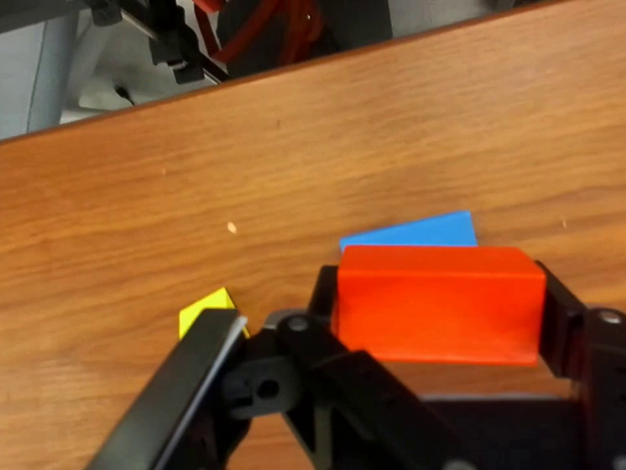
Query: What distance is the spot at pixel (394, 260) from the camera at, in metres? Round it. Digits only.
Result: 0.15
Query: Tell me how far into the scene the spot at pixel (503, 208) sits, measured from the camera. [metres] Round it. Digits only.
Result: 0.23
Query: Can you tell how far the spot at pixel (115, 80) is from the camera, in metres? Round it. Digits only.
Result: 1.07
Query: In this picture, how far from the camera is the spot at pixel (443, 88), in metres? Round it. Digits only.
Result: 0.24
